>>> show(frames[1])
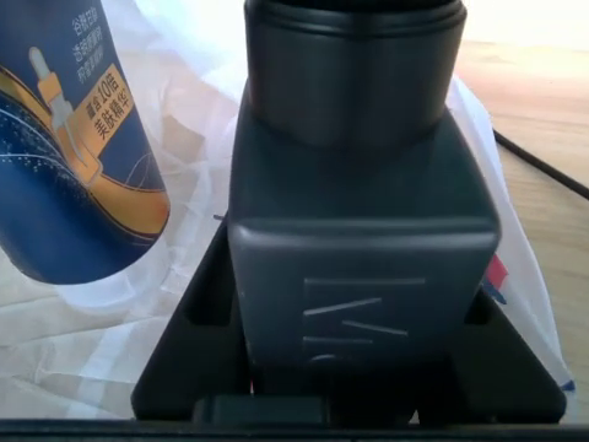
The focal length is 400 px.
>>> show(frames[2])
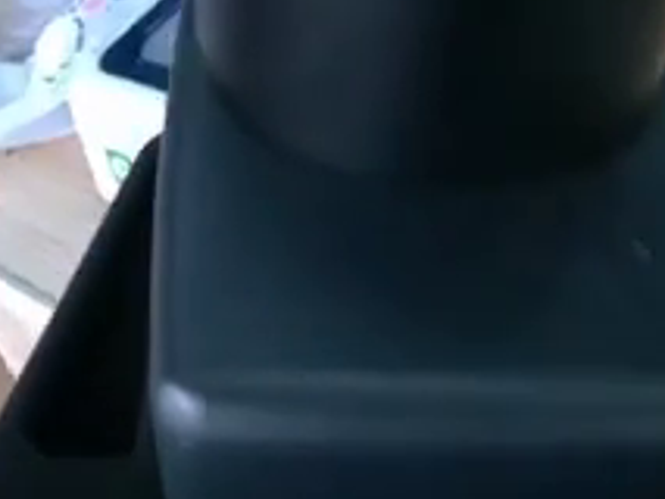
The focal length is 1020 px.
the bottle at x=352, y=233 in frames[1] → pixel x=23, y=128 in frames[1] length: 8.5 cm
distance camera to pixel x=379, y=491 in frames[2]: 6.4 cm
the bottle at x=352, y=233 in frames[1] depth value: 5.4 cm
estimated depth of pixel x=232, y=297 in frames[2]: 6.5 cm
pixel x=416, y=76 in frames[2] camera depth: 6.6 cm
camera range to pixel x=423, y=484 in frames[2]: 6.4 cm
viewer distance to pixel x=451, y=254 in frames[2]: 6.8 cm
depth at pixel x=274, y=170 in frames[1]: 6.0 cm
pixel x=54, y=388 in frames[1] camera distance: 13.1 cm
